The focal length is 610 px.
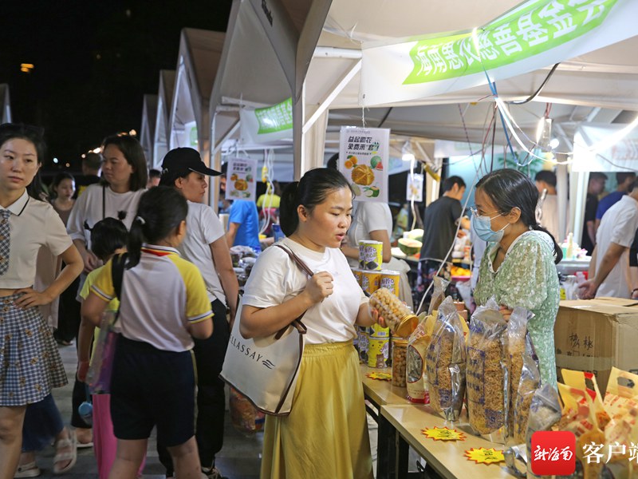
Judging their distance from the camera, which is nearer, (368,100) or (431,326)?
(431,326)

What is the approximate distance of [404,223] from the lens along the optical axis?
12.7 m

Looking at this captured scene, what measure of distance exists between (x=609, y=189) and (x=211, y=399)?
27.6ft

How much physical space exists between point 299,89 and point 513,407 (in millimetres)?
2998

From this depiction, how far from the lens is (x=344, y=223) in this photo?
2.17 meters

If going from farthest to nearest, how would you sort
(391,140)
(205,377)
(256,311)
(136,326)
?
(391,140), (205,377), (136,326), (256,311)

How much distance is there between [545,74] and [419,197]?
4863 millimetres

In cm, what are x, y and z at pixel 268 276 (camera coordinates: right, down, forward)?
(-17, 13, 210)

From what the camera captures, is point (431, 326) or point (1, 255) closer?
point (431, 326)

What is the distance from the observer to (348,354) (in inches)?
89.1

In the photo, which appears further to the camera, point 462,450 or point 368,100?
point 368,100

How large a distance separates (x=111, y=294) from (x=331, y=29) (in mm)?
2705

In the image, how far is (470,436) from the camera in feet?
6.15

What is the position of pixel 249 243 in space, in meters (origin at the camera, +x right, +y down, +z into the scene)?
(-0.87, 0.04, 7.64)

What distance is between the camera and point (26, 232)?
296 cm

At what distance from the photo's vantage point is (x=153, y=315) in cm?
250

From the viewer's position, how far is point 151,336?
2.52 metres

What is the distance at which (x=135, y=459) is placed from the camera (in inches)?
101

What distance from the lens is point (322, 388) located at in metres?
2.15

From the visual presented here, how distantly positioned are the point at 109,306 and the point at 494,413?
1.62 metres

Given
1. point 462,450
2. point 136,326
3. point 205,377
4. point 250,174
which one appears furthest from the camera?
point 250,174

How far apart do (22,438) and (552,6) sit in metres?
3.56

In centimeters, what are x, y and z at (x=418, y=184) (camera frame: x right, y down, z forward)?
(156, -86, 967)
